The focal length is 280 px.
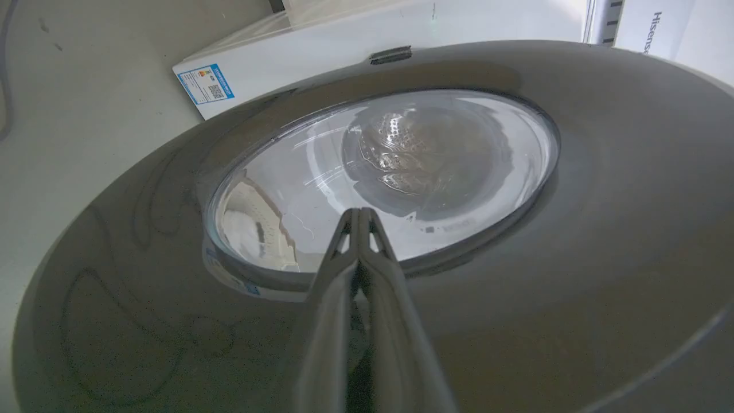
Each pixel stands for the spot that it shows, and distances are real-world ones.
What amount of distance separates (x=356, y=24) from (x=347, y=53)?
0.167 ft

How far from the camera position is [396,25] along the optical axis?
0.492 metres

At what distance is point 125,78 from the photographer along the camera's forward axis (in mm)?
483

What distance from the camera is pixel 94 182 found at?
0.445 metres

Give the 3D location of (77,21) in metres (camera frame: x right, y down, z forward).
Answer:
(-0.461, -0.286, 0.409)

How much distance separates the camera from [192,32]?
1.972 feet

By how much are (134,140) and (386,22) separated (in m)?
0.508

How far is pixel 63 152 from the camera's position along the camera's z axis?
401mm

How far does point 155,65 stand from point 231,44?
154 millimetres

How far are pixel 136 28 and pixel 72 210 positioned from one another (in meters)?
0.347

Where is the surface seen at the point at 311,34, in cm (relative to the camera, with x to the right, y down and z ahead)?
(-10.5, -31.8, 53.2)

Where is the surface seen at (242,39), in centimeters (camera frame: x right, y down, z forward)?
(-26.8, -35.1, 59.8)

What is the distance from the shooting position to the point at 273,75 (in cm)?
58.5

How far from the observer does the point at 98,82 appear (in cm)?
44.3

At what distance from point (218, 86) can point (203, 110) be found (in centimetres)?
7.0

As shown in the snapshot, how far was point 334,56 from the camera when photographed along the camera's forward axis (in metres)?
0.542

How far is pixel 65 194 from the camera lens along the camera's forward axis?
40.5 cm
